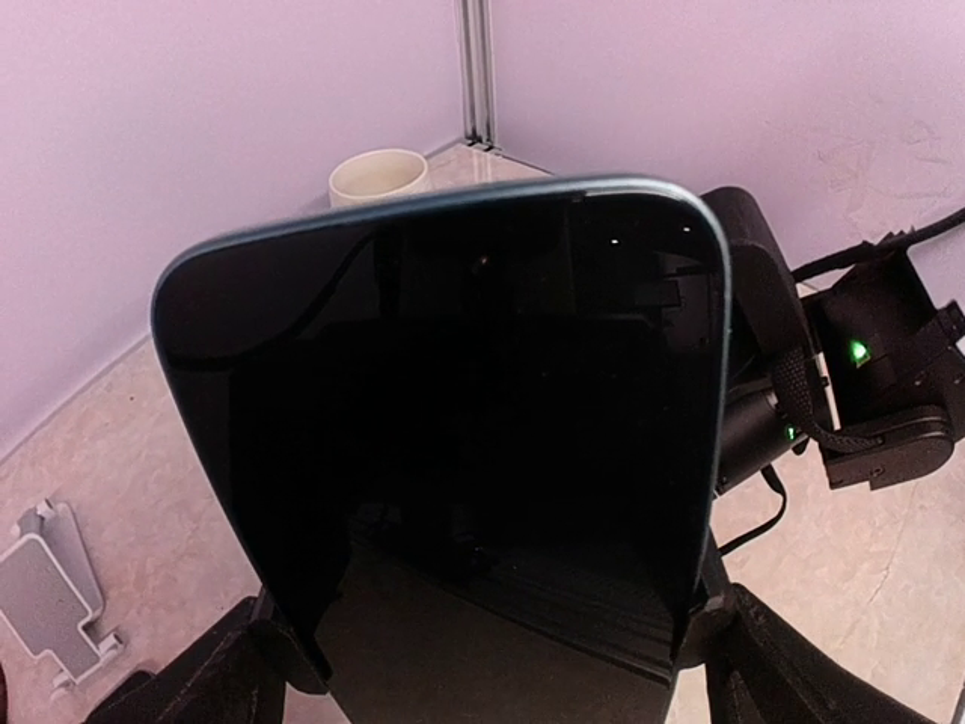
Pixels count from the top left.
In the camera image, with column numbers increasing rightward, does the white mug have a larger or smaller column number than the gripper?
smaller

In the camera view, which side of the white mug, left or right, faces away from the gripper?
left

